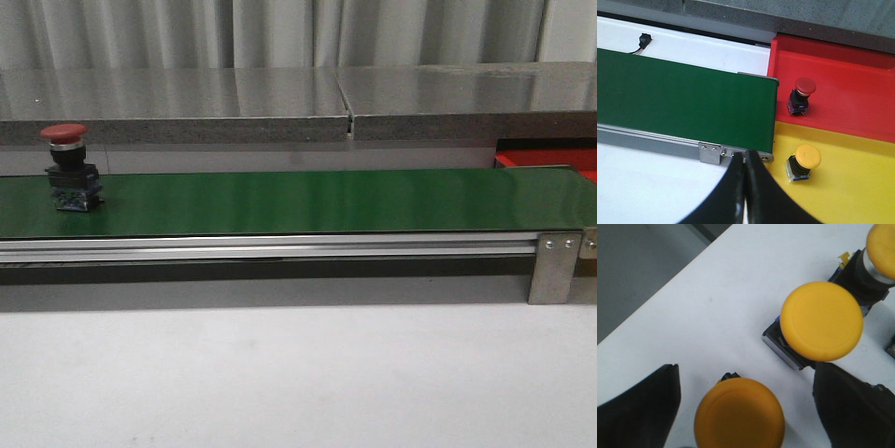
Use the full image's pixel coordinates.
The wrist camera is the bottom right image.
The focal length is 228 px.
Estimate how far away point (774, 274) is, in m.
0.19
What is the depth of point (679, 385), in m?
0.12
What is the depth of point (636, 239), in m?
1.04
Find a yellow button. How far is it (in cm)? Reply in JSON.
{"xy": [740, 414], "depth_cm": 9.6}
